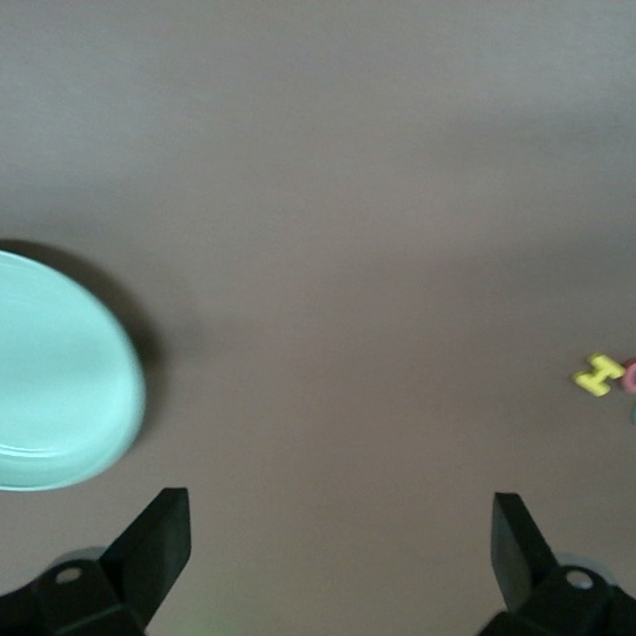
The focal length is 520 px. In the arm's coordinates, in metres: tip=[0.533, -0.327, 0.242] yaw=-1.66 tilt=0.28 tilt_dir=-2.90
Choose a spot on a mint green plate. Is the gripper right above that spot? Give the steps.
Mint green plate: at (45, 380)
Spot straight below the gripper: (330, 293)
Gap right in the image ≈ -0.225 m
Gap up in the image ≈ -0.059 m
Image right, in the arm's axes = (cos(yaw), sin(yaw)) = (cos(-1.66), sin(-1.66)) = (-0.089, -0.996)
Image up, in the arm's axes = (-sin(yaw), cos(yaw)) = (0.996, -0.089)
Move = gap right × image right + gap up × image up = -0.225 × (-0.089, -0.996) + (-0.059) × (0.996, -0.089) = (-0.039, 0.229) m
Target = tip + move = (0.533, -0.327) + (-0.039, 0.229) = (0.494, -0.098) m
Distance to move = √((-0.039)² + 0.229²) = 0.232 m
Lined up (within 0.02 m)? 0.232 ≥ 0.02, so no
